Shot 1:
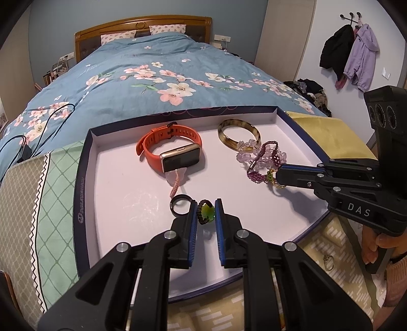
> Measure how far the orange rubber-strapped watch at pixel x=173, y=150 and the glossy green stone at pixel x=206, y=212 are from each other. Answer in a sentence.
distance from the orange rubber-strapped watch at pixel x=173, y=150 to the glossy green stone at pixel x=206, y=212 is roughly 6.6 cm
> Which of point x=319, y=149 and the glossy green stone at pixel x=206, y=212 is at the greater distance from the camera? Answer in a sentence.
Of point x=319, y=149 and the glossy green stone at pixel x=206, y=212, the more distant from the viewpoint is point x=319, y=149.
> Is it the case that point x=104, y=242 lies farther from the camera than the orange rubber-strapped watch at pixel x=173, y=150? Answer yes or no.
No.
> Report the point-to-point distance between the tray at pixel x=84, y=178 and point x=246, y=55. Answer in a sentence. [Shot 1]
Taking depth into account, the tray at pixel x=84, y=178 and point x=246, y=55 are 272.9 cm apart.
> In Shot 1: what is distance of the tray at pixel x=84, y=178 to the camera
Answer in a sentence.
The range from the camera to the tray at pixel x=84, y=178 is 11.9 cm.
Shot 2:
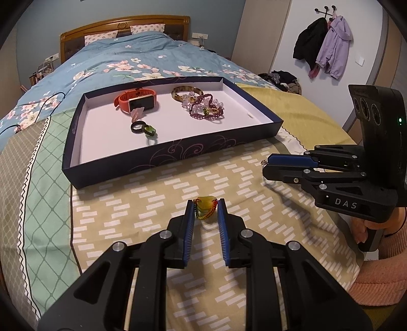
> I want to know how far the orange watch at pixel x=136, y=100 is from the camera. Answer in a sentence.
The orange watch at pixel x=136, y=100 appears at a camera distance of 20.5 cm.
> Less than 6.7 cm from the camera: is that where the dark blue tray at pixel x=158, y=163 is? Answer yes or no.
No.
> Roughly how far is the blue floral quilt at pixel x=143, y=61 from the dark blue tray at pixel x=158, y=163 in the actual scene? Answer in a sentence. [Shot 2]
distance from the blue floral quilt at pixel x=143, y=61 to the dark blue tray at pixel x=158, y=163 is roughly 83.3 cm
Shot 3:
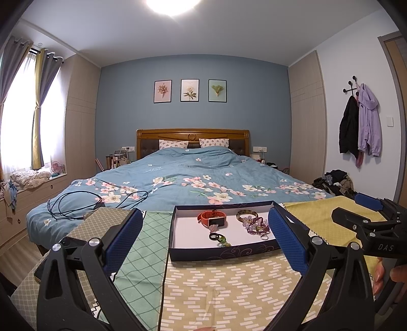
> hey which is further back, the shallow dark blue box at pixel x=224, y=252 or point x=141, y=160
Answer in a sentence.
Between the shallow dark blue box at pixel x=224, y=252 and point x=141, y=160, the more distant from the lens is point x=141, y=160.
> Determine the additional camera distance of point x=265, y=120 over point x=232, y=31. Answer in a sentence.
Compared with point x=232, y=31, point x=265, y=120 is farther from the lens by 94.4 cm.
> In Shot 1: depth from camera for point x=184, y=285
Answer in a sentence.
Point x=184, y=285 lies at roughly 9.3 cm from the camera.
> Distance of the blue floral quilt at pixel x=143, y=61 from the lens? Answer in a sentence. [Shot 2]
Relative to the camera, the blue floral quilt at pixel x=143, y=61 sits at a depth of 68.7 cm.
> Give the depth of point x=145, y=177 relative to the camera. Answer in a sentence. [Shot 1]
Point x=145, y=177 has a depth from the camera of 15.4 cm.
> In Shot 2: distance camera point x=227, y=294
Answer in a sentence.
Looking through the camera, point x=227, y=294 is about 9.0 cm away.
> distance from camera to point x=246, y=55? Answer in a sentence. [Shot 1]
Judging by eye, point x=246, y=55 is 203.9 cm from the camera.
